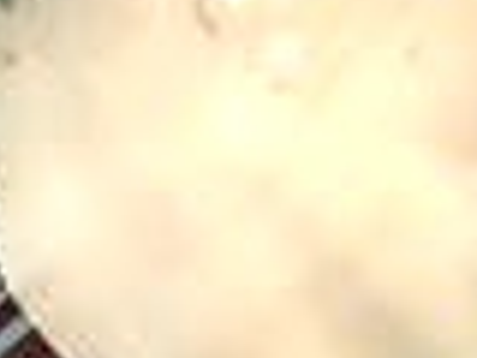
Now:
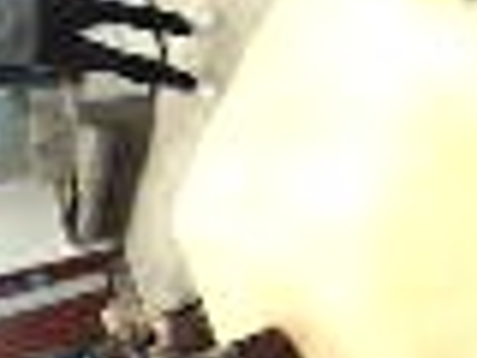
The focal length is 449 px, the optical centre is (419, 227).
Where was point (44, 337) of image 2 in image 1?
out of view
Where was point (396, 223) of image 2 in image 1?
[146, 320]
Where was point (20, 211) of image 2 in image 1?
out of view
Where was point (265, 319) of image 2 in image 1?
out of view
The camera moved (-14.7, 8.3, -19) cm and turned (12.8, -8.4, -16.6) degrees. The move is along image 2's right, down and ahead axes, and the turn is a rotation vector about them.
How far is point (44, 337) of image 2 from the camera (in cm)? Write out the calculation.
Same point in image 1: out of view, so can't triangulate
Estimated depth: about 311.3 cm
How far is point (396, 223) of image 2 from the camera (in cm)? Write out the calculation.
Same point in image 1: (146, 320)
Lens distortion: too large to triangulate
Estimated depth: about 48.8 cm
